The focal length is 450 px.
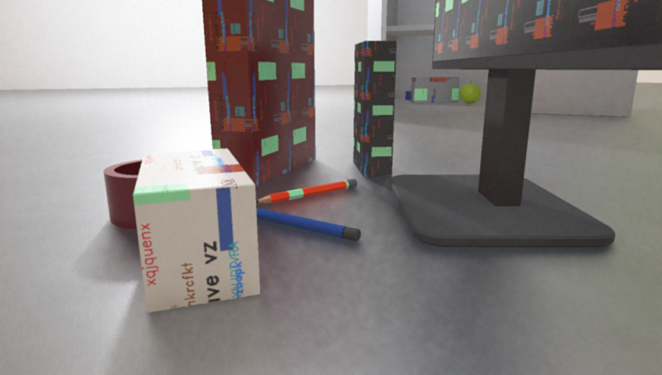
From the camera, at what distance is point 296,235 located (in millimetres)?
391

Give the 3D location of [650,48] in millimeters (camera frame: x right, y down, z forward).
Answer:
(149, -65, 209)

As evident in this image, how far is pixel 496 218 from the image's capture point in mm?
404

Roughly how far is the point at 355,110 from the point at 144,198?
1.454ft

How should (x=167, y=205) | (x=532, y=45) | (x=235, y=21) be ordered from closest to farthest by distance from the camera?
(x=167, y=205), (x=532, y=45), (x=235, y=21)

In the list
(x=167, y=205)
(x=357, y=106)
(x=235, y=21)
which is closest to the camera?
(x=167, y=205)

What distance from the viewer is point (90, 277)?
12.30 inches

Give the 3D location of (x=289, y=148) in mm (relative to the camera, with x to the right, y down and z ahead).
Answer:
(-58, -55, 624)

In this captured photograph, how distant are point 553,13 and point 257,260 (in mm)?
255

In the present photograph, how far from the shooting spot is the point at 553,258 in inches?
13.52

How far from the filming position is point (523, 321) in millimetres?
258

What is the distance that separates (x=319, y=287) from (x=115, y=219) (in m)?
0.23

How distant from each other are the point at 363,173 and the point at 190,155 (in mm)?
289

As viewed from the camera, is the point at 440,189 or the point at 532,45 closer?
the point at 532,45

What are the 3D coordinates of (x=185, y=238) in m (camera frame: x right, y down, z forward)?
(-0.085, 0.030, 0.263)

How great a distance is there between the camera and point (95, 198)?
50.5 cm

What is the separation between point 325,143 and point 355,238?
51.7 cm

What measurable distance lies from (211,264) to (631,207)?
434 mm

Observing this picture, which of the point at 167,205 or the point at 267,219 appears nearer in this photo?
the point at 167,205

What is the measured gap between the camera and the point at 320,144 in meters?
0.86

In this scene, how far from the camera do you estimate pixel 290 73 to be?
1.996ft

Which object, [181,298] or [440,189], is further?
[440,189]

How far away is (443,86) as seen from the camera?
164.9 centimetres
